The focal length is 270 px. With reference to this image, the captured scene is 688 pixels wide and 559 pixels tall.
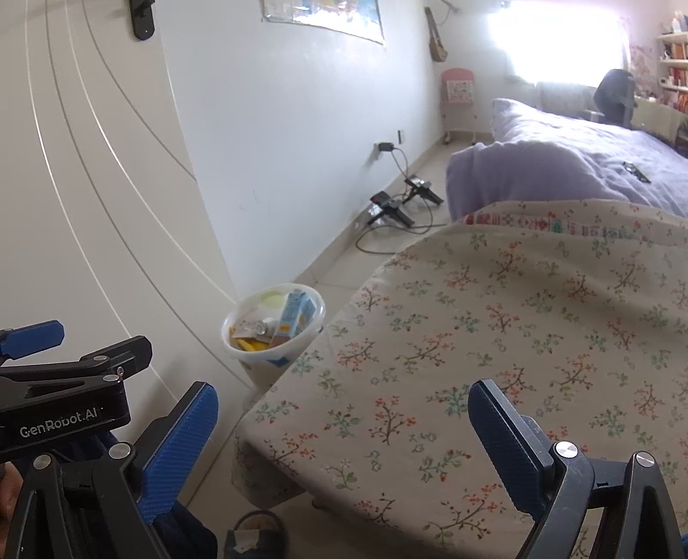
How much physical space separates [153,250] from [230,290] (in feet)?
0.762

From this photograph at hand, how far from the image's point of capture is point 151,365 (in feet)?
1.383

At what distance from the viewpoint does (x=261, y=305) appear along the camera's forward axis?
606 mm

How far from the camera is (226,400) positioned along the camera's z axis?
622mm

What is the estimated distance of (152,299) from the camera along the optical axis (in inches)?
16.45

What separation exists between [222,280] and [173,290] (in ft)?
0.456

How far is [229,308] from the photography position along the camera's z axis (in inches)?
24.29

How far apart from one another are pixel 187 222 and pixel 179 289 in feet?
0.440

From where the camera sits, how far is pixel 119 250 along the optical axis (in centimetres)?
34.2

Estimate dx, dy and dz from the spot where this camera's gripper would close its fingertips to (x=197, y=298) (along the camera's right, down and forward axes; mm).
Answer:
(-324, -13, 394)

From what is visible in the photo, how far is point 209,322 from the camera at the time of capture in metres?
0.560

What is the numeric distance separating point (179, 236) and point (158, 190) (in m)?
0.105

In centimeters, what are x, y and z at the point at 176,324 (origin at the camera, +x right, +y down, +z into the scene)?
(-35.0, 7.6, 47.5)

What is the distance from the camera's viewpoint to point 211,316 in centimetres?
56.6

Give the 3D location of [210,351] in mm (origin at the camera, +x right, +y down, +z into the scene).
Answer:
(-321, 148, 567)

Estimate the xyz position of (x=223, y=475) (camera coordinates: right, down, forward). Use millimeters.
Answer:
(-327, 488, 538)

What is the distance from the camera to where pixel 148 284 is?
0.408 meters

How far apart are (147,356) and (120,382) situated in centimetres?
2.5

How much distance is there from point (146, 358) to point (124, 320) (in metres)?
0.374
